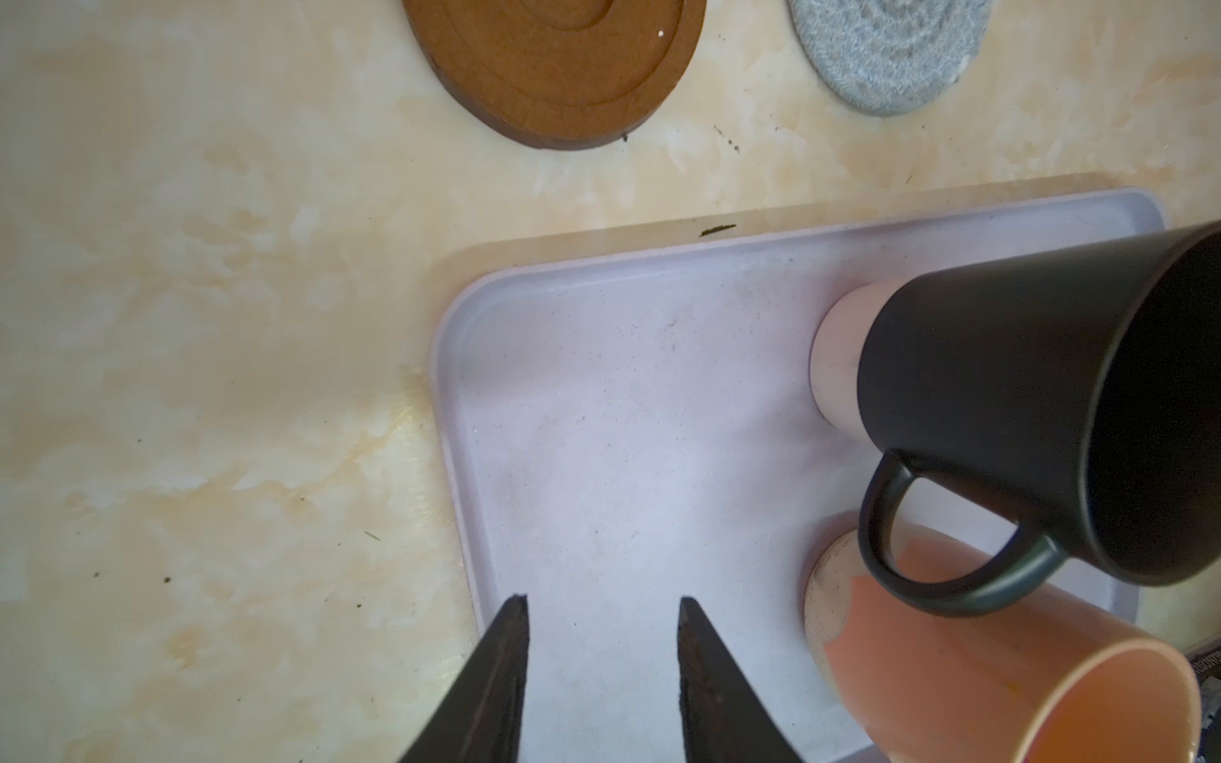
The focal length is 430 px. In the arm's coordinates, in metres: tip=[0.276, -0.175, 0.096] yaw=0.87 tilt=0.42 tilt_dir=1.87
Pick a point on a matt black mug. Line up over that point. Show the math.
Matt black mug: pixel (1024, 377)
Going straight down, the gripper lands at: (550, 482)
Offset right in the picture ~ 0.114 m
Offset up in the picture ~ 0.048 m
Picture right, in the arm's axes = (cos(yaw), sin(yaw)) = (cos(0.87), sin(0.87)) = (0.645, 0.764)
Picture up, in the arm's axes = (-sin(yaw), cos(yaw)) = (-0.764, 0.645)
Move = offset right * picture right + offset up * picture up = 0.114 * (0.645, 0.764) + 0.048 * (-0.764, 0.645) = (0.037, 0.118) m
Goal = tip + move = (0.276, -0.175) + (0.037, 0.118) = (0.313, -0.057) m
Distance to move = sqrt(0.037**2 + 0.118**2) = 0.124 m
Lined up before moving (within 0.02 m)? 0.124 >= 0.02, so no
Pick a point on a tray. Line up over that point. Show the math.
Tray: pixel (655, 472)
Going straight down, the gripper lands at: (550, 482)
Offset right in the picture ~ 0.045 m
Offset up in the picture ~ 0.000 m
Picture right, in the arm's axes = (cos(yaw), sin(yaw)) = (cos(0.87), sin(0.87)) = (0.645, 0.764)
Picture up, in the arm's axes = (-sin(yaw), cos(yaw)) = (-0.764, 0.645)
Move = offset right * picture right + offset up * picture up = 0.045 * (0.645, 0.764) + 0.000 * (-0.764, 0.645) = (0.029, 0.034) m
Goal = tip + move = (0.276, -0.175) + (0.029, 0.034) = (0.305, -0.141) m
Distance to move = sqrt(0.029**2 + 0.034**2) = 0.045 m
Lined up before moving (within 0.02 m)? 0.045 >= 0.02, so no
